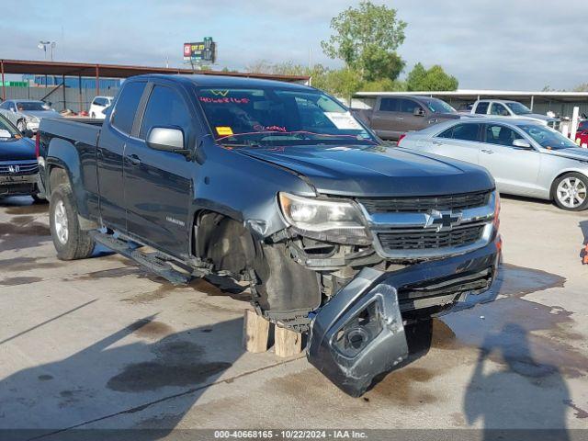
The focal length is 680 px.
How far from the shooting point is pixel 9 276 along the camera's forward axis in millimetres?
7055

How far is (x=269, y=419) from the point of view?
404cm

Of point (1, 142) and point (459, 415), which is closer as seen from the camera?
point (459, 415)

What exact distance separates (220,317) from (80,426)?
2111mm

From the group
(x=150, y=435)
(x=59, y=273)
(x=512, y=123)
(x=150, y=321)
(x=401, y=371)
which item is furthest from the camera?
(x=512, y=123)

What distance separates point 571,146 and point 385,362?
424 inches

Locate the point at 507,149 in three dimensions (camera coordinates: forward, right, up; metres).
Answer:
(13.07, 4.10, 1.37)

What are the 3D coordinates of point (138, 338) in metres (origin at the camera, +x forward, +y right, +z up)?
(5.28, -1.21, -0.92)

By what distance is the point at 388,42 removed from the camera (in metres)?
70.1

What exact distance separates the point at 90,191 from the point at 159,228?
161 centimetres

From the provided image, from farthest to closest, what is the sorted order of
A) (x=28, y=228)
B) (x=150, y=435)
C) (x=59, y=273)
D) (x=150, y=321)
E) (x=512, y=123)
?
(x=512, y=123) > (x=28, y=228) > (x=59, y=273) > (x=150, y=321) > (x=150, y=435)

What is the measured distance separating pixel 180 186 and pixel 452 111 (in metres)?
18.4

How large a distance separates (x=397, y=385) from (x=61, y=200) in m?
4.68

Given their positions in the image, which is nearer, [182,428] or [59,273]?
[182,428]

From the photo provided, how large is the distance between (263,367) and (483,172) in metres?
2.12

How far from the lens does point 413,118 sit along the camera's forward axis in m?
22.0

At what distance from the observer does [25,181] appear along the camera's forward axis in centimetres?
1093

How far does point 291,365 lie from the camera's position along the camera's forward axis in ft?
16.0

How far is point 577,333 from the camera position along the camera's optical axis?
5730 millimetres

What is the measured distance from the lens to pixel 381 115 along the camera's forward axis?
2297cm

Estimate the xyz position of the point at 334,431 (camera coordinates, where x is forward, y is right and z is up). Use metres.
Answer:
(3.90, 0.23, -1.21)

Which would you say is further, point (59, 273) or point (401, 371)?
point (59, 273)

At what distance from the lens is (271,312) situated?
440 cm
